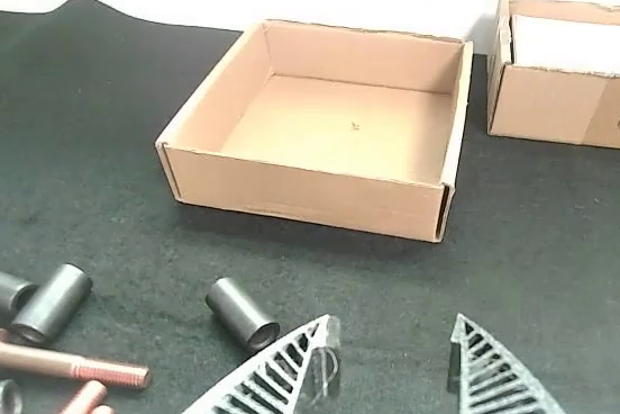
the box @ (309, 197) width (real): 153 millimeters
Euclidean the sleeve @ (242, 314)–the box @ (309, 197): 74 millimeters
